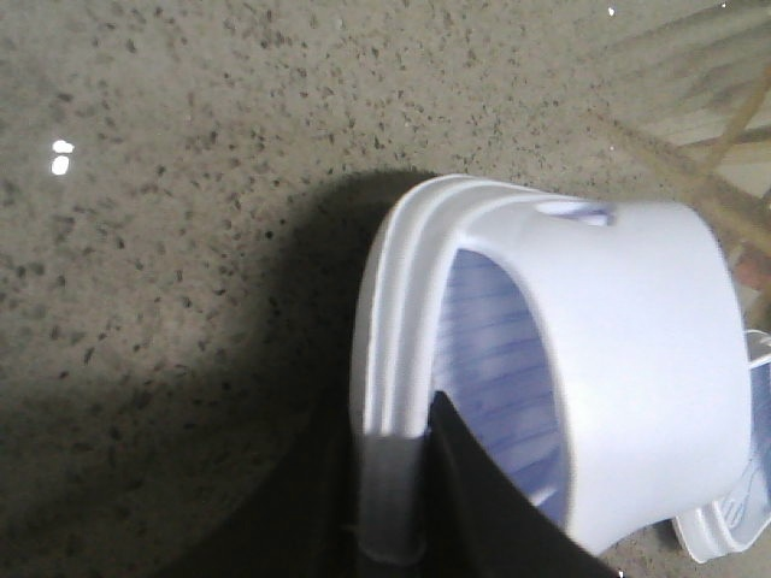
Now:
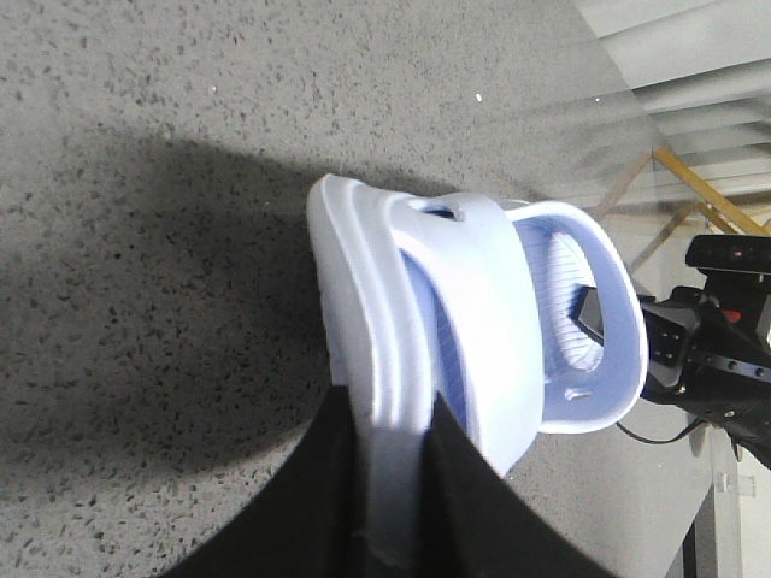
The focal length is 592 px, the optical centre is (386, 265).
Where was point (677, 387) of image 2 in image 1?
out of view
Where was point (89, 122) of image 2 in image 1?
[214, 73]
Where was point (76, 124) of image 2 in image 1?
[200, 77]
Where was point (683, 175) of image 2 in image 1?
out of view
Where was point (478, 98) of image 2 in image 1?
[610, 10]
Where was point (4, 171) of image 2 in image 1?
[129, 143]
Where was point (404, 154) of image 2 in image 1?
[546, 84]
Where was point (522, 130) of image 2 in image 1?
[658, 45]
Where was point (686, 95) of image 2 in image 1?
out of view
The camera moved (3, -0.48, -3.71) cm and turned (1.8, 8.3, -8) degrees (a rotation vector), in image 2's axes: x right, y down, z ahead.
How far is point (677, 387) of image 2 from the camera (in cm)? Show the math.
Same point in image 1: out of view, so can't triangulate
Depth by eye ≈ 33.3 cm
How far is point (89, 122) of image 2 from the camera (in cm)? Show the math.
Same point in image 1: (214, 73)
Lens distortion: small
Corrected for the turn = (214, 73) rotated by (-1.8, -8.3, 8) degrees = (148, 55)
Shift in y = 55 - 122 = -67 px
Pixels from centre = 55 - 265 = -210 px
Depth = (focal length * move down - pixels from centre * move ahead) / shift = (592 * (-0.48) - (-210) * (-3.71)) / (-67) = (-284.16 - 779.1) / (-67) = -1063.26 / (-67) = 15.9 cm
